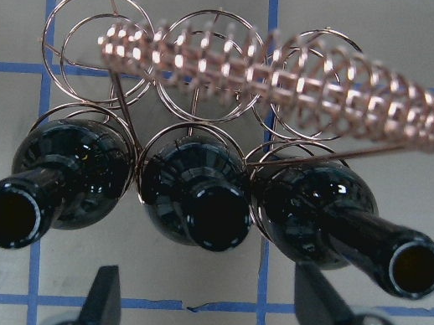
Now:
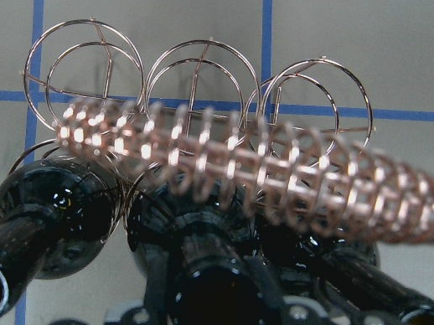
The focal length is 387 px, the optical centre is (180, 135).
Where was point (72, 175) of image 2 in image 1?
[90, 133]
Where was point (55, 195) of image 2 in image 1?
[75, 148]
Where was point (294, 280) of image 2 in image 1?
[297, 233]
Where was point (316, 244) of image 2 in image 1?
[317, 196]
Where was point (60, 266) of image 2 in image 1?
[77, 217]
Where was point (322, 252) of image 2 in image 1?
[323, 204]
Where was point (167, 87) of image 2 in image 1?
hidden
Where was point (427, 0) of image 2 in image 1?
out of view
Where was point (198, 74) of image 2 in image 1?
hidden
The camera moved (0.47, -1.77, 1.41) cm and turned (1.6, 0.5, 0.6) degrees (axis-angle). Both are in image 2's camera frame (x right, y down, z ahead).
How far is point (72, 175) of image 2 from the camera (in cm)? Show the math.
In image 1: (90, 133)
Lens distortion: small
Corrected for the turn = (90, 133) rotated by (-1.6, -0.5, -0.6) degrees = (86, 145)
Parallax in y = 145 − 175 = -30 px
Pixels from centre = 145 − 135 = 10 px
Depth = (focal length × move down − pixels from centre × move ahead) ÷ parallax = (387 × (-1.77) − 10 × 1.41) ÷ (-30) = (-684.99 − 14.1) ÷ (-30) = -699.09 ÷ (-30) = 23.3 cm
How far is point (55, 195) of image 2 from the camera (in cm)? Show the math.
In image 1: (75, 148)
Lens distortion: small
Corrected for the turn = (75, 148) rotated by (-1.6, -0.5, -0.6) degrees = (71, 160)
Parallax in y = 160 − 195 = -35 px
Pixels from centre = 160 − 135 = 25 px
Depth = (focal length × move down − pixels from centre × move ahead) ÷ parallax = (387 × (-1.77) − 25 × 1.41) ÷ (-35) = (-684.99 − 35.25) ÷ (-35) = -720.24 ÷ (-35) = 20.6 cm
